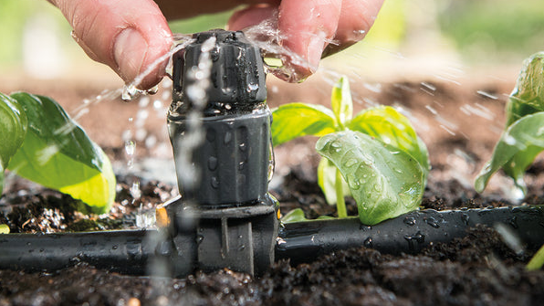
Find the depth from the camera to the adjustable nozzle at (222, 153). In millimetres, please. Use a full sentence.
Relative to the camera, the adjustable nozzle at (222, 153) sits at a depth of 282 millimetres.

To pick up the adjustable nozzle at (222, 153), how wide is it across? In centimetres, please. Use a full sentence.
The true width of the adjustable nozzle at (222, 153) is 2.7 centimetres.

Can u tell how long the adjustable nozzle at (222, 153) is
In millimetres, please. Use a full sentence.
Tip to tip, the adjustable nozzle at (222, 153) measures about 68 millimetres.

